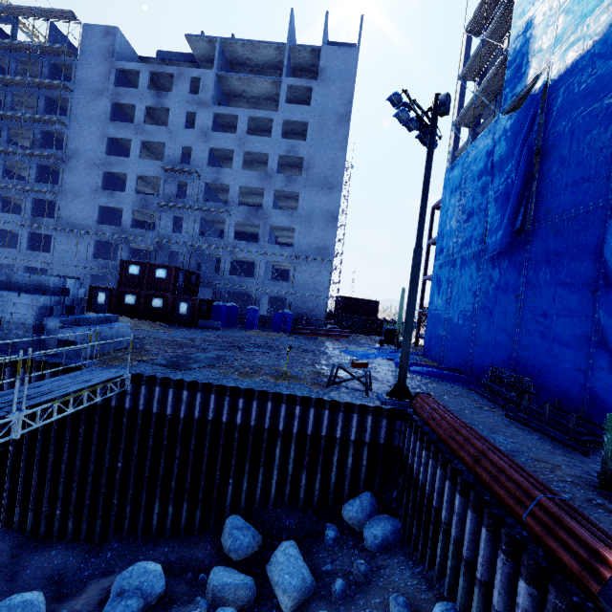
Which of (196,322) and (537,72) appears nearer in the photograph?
(537,72)

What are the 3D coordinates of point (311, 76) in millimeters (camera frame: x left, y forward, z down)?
(-670, 38969, -29287)

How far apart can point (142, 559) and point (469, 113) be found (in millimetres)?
33410

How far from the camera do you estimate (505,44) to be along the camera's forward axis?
22.3 m

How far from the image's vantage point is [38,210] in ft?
122

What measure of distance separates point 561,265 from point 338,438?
437 inches

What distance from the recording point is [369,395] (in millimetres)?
11844

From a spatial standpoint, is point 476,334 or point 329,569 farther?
point 476,334

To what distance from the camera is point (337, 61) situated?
34.4m

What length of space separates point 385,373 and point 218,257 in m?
32.2

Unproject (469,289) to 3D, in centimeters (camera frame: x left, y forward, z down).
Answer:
(-1040, 1941, -106)

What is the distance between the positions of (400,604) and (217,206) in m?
35.6

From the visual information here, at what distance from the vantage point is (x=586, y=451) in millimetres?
8273

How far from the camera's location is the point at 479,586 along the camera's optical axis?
209 inches

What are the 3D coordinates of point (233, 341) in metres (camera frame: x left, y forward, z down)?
(5.13, 21.75, 2.55)

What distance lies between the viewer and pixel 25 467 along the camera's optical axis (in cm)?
1098

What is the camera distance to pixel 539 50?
1533 centimetres

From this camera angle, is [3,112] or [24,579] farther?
[3,112]

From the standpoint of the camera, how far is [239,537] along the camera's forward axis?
30.8ft

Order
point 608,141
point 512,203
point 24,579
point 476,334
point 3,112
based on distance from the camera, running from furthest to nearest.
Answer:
point 3,112 > point 476,334 > point 512,203 > point 608,141 > point 24,579

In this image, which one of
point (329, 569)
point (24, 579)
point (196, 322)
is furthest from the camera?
point (196, 322)

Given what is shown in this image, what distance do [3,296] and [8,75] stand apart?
4249cm

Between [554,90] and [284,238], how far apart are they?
1293 inches
